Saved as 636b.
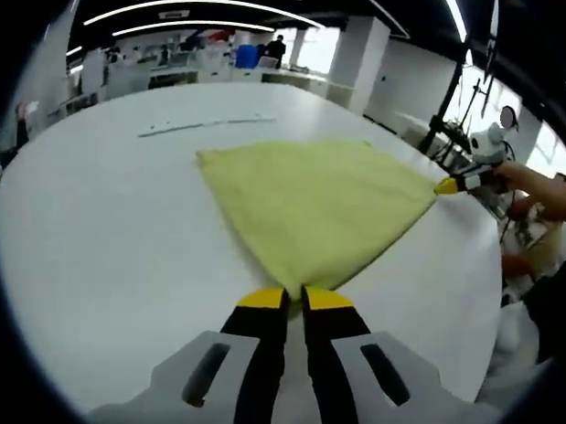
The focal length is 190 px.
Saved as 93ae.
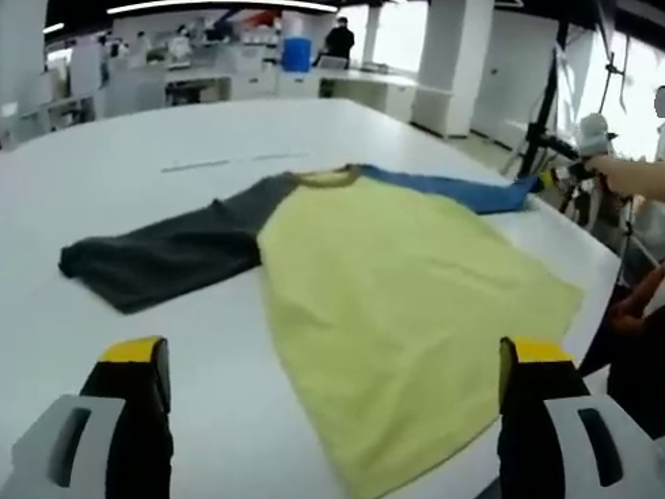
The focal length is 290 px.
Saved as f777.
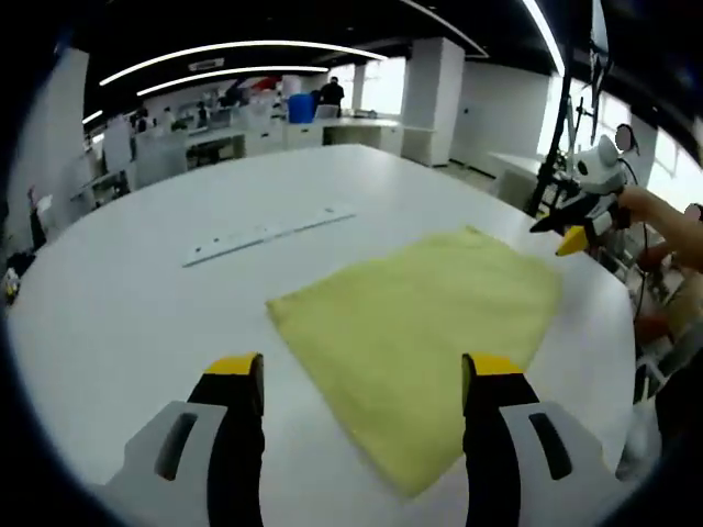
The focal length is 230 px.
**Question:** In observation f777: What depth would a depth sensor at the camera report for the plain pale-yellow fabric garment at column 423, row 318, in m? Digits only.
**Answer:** 0.22

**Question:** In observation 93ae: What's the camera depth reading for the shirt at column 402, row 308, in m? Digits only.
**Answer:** 0.26

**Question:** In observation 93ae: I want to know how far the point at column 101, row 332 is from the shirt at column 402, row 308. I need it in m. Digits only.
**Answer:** 0.28

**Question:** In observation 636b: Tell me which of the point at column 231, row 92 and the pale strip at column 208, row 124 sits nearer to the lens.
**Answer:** pale strip at column 208, row 124

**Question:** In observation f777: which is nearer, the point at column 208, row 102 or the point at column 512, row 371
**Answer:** point at column 512, row 371

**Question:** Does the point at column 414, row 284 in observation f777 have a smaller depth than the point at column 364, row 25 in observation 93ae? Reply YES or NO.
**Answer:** YES

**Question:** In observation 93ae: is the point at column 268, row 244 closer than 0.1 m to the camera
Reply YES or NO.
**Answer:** NO

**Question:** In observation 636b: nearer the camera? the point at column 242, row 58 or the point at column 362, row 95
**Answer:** point at column 242, row 58

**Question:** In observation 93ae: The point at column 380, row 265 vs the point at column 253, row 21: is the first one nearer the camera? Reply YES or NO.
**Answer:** YES

